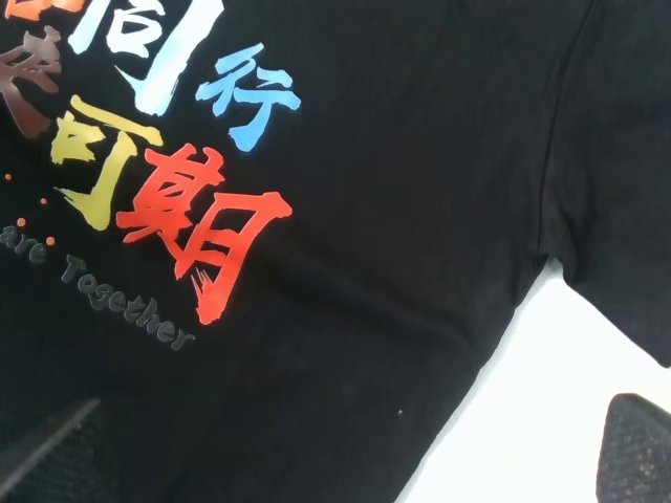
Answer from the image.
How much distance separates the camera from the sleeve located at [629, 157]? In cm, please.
around 27.0 centimetres
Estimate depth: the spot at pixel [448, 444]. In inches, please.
around 10.9 inches
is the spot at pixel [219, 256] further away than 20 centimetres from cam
yep
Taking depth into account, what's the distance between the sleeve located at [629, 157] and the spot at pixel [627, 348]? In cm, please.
around 8.1 centimetres
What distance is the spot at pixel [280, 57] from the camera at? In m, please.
around 0.280 metres
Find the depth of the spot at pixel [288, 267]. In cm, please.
around 27.9 centimetres
